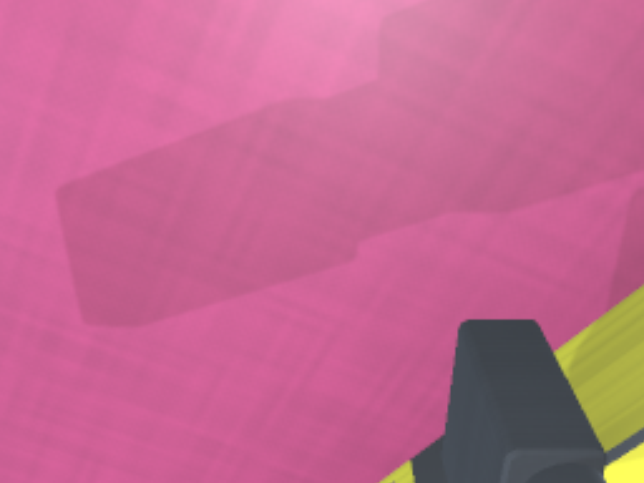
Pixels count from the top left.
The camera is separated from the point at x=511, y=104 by 10.7 cm.
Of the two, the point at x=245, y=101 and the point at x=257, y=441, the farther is the point at x=257, y=441.
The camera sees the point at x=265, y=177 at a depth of 11.1 cm.
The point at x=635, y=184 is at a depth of 11.4 cm.
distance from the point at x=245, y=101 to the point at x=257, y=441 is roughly 6.8 cm
